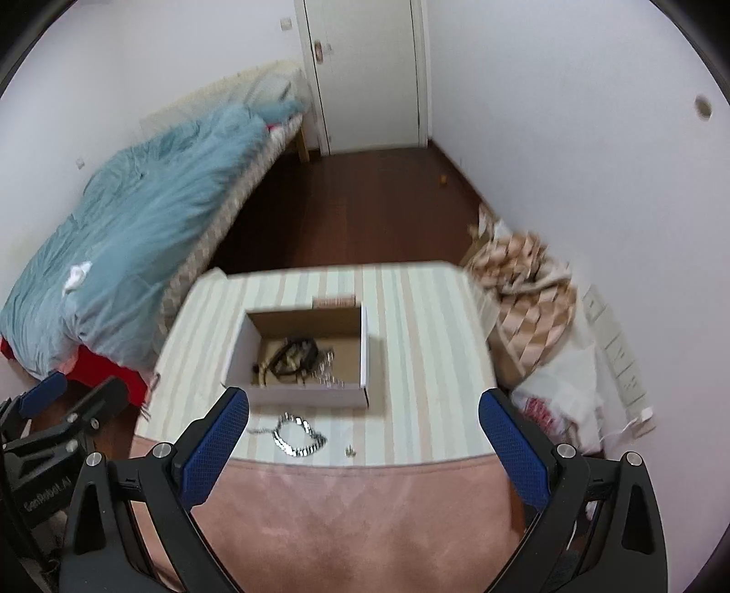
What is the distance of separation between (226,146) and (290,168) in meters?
1.296

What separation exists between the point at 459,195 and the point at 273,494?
1710 millimetres

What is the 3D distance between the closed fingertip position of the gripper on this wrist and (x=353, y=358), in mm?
276

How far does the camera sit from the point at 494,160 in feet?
3.604

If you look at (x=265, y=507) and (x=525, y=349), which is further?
(x=525, y=349)

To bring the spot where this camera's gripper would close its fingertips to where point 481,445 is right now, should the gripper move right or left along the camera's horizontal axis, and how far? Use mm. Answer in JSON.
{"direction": "right", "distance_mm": 147}

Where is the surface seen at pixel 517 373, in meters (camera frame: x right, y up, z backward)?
(0.410, -0.170, -0.655)

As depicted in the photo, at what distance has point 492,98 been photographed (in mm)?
898

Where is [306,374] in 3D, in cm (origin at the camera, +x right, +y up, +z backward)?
(-8.1, -9.2, -39.0)

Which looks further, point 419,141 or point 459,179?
point 419,141

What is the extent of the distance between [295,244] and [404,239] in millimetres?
537

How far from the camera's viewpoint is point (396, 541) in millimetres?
237

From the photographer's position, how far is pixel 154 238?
0.494m

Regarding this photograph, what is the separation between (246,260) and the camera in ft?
4.336

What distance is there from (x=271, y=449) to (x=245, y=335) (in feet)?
0.542

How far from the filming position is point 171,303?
0.560 metres

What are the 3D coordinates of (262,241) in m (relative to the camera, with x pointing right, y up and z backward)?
(-0.543, 0.368, -1.414)

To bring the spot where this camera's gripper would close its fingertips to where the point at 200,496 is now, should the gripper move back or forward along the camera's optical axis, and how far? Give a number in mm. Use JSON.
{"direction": "back", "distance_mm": 69}

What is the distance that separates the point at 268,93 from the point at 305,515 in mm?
2368

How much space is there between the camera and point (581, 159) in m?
0.527

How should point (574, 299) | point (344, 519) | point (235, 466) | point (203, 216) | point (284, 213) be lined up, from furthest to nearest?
point (284, 213) > point (203, 216) > point (574, 299) > point (235, 466) > point (344, 519)

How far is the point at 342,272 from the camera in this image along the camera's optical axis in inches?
20.40

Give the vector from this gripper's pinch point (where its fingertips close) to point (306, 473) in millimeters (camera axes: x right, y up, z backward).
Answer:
(-72, -166, -172)

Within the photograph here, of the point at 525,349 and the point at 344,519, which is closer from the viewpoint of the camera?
the point at 344,519

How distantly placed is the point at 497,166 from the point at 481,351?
1105 millimetres

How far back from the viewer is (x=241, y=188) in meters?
0.907

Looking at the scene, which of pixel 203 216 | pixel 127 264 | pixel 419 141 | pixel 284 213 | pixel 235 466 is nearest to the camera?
pixel 235 466
